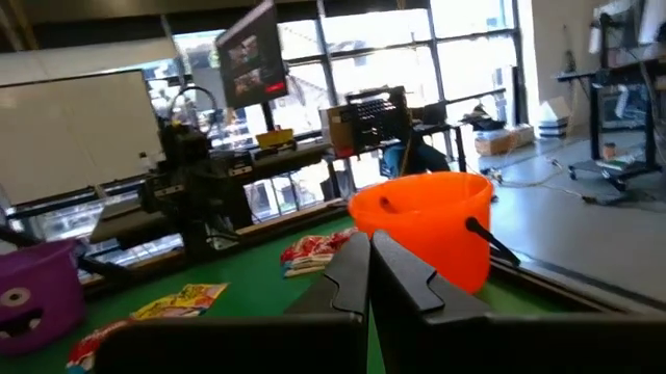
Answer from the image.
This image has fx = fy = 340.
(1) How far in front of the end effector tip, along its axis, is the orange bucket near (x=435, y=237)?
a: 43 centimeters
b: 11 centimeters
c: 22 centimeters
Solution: c
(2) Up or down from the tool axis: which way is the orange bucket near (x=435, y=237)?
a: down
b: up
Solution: a
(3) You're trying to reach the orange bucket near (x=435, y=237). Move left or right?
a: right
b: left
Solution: a
